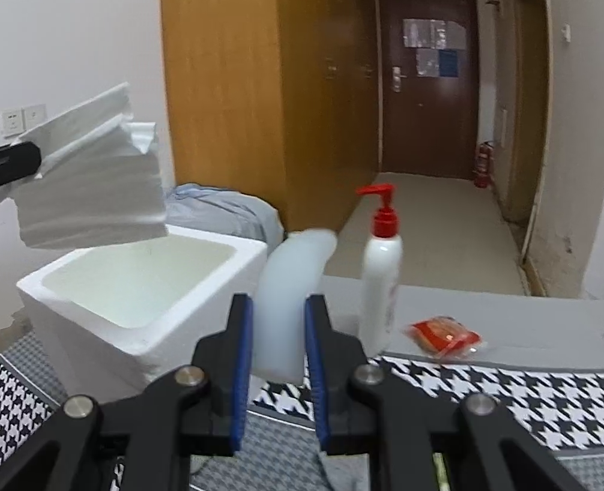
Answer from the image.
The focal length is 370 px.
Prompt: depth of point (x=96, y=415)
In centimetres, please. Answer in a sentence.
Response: The z-distance from the camera to point (x=96, y=415) is 6.3 cm.

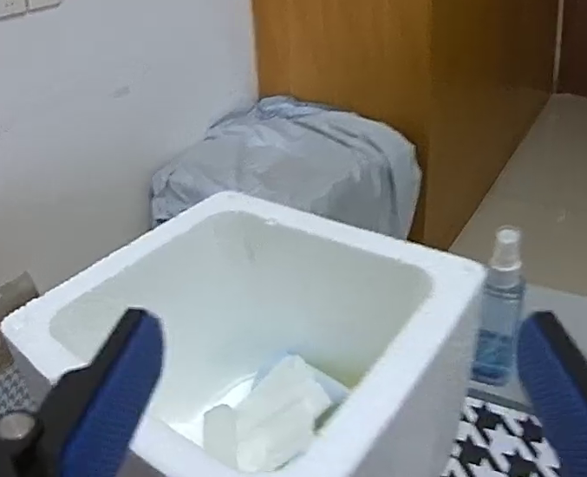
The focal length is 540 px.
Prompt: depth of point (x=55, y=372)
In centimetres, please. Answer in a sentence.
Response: The z-distance from the camera to point (x=55, y=372) is 20.4 cm.

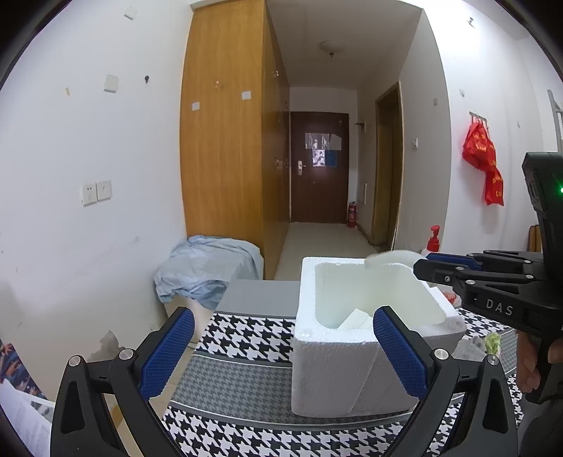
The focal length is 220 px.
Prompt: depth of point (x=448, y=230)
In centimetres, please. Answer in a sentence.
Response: The z-distance from the camera to point (x=448, y=230) is 117.7 cm.

